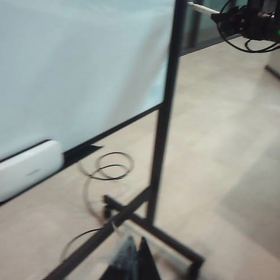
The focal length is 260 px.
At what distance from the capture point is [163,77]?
73.8 cm

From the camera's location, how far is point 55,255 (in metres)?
1.112

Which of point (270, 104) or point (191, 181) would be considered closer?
point (191, 181)

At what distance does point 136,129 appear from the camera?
6.470 feet

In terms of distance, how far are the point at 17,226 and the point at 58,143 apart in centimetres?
91.2

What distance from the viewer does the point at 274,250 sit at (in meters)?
1.147

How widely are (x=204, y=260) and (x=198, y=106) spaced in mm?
1608

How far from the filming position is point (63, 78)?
47.6cm

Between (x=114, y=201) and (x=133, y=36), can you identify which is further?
(x=114, y=201)

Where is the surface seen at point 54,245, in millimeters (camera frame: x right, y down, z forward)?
(-358, 445, 1155)

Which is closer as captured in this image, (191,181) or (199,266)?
(199,266)

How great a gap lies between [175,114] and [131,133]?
0.496 meters

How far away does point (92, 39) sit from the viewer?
1.616 ft

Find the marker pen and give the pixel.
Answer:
[203,9]

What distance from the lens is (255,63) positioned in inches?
139.81

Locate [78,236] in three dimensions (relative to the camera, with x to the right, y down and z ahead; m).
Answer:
(-0.267, 0.425, 1.187)

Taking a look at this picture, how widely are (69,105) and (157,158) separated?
1.546 feet

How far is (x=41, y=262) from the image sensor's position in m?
1.090
